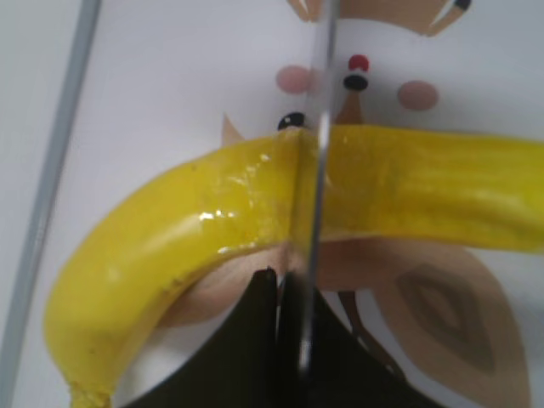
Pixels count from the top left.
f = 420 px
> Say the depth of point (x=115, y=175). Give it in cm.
Around 15.2 cm.
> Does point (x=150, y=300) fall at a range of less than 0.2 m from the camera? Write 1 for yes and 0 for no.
1
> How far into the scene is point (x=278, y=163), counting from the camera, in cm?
11.2 cm from the camera.
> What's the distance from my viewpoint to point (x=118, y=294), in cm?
Close to 11.6 cm.
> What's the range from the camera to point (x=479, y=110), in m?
It's about 0.140 m away.
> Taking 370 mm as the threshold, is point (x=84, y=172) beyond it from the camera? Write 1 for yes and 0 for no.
0
